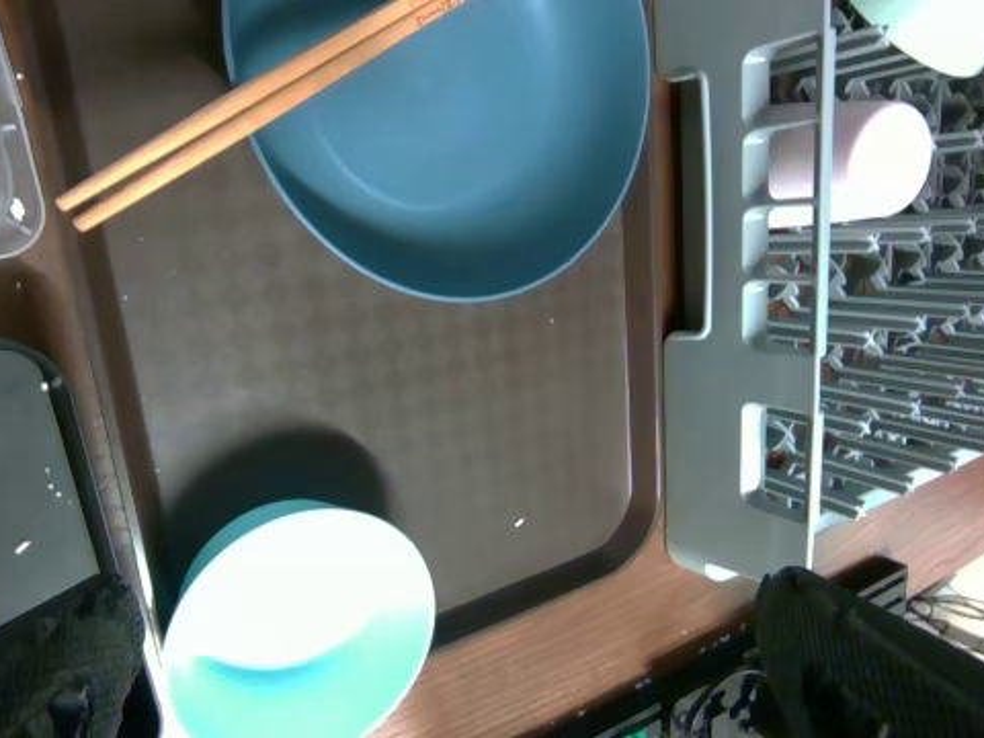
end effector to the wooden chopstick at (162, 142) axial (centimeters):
16.2
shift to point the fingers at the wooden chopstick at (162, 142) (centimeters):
left: 9.4, up: 4.3
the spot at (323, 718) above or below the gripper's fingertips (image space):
below
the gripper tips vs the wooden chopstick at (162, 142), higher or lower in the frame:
lower
